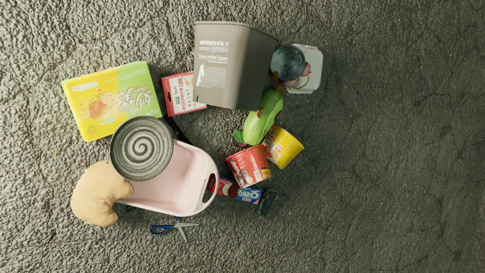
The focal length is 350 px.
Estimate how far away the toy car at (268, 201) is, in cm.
128.2
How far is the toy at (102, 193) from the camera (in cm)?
92.7
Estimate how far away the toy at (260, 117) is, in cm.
110.9
